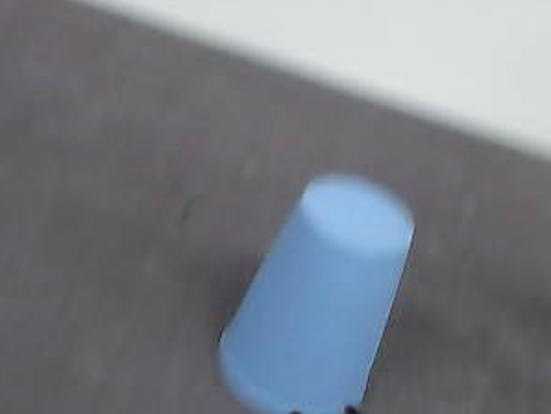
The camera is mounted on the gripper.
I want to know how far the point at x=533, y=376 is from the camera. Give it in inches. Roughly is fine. About 20 inches.
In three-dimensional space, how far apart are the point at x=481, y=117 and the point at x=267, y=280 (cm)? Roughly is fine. About 44 centimetres.
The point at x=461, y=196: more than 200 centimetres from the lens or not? No.
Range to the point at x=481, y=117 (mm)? About 789 millimetres.
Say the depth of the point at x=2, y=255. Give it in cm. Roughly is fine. About 47 centimetres.
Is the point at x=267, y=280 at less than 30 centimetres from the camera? No.
